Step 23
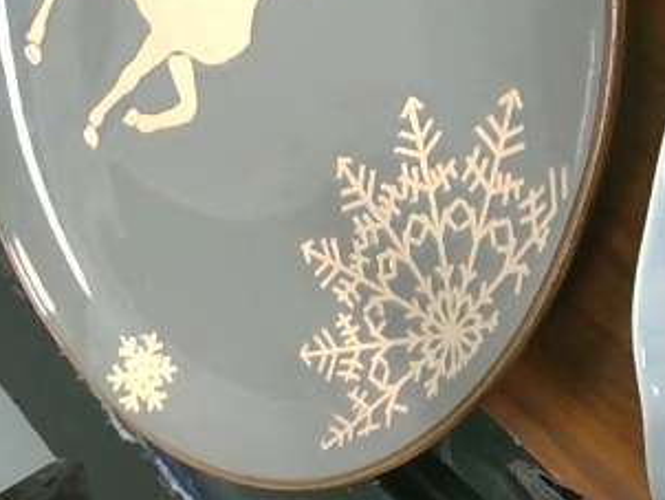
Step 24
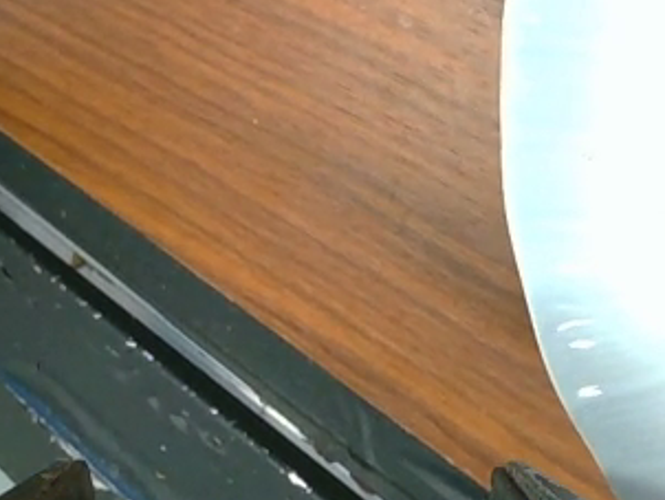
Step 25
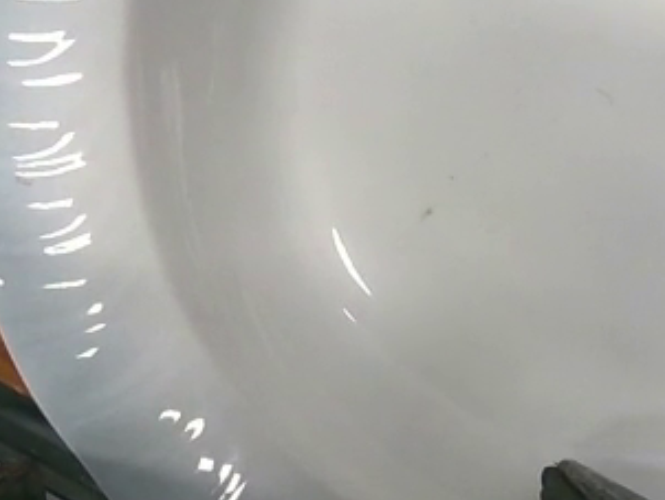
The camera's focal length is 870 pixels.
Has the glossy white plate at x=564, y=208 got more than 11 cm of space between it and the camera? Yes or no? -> yes
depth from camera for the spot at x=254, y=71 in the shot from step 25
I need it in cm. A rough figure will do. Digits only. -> 15
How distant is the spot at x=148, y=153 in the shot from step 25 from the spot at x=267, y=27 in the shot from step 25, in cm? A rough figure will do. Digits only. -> 3
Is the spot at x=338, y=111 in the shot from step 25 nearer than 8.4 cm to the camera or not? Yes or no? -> no
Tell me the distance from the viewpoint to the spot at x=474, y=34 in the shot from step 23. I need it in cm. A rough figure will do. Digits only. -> 17
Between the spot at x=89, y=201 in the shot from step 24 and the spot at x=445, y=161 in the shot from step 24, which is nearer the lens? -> spot at x=445, y=161 in the shot from step 24
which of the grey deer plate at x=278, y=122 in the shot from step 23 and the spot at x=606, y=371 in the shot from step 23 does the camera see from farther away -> grey deer plate at x=278, y=122 in the shot from step 23
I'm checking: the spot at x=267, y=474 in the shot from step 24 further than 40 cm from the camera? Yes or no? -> no
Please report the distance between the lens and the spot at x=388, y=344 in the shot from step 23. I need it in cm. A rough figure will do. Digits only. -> 20
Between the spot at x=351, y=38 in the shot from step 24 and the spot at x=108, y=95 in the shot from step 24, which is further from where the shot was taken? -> spot at x=108, y=95 in the shot from step 24
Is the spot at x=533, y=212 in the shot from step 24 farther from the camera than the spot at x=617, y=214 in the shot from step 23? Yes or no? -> no
